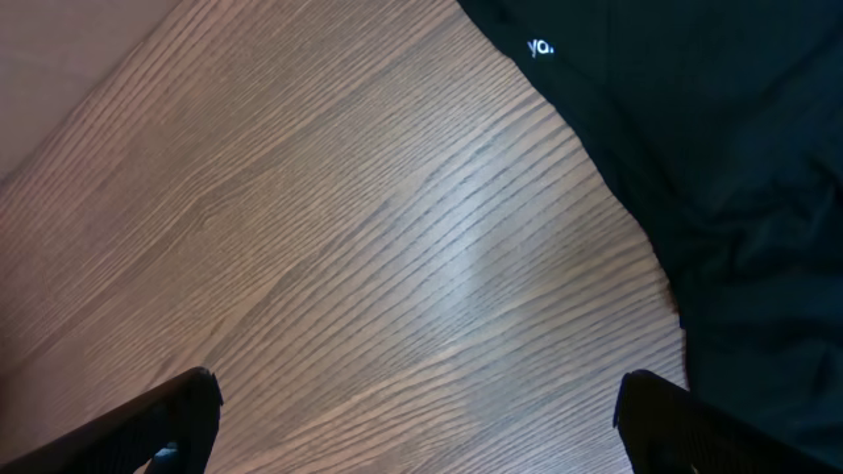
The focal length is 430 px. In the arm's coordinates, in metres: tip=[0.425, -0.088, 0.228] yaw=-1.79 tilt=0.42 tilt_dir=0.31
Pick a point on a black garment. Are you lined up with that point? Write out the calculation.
Black garment: at (692, 84)
Going straight down, the gripper lands at: (489, 260)
Error right in the image ≈ 0.127 m
Error up in the image ≈ 0.117 m
Image right, in the arm's axes = (cos(yaw), sin(yaw)) = (cos(-1.79), sin(-1.79)) = (-0.217, -0.976)
Image up, in the arm's axes = (-sin(yaw), cos(yaw)) = (0.976, -0.217)
Move = error right × image right + error up × image up = 0.127 × (-0.217, -0.976) + 0.117 × (0.976, -0.217) = (0.087, -0.149) m
Target = tip + move = (0.425, -0.088) + (0.087, -0.149) = (0.512, -0.237) m
Distance to move = √(0.087² + (-0.149)²) = 0.173 m
Lined up (within 0.02 m)? 0.173 ≥ 0.02, so no
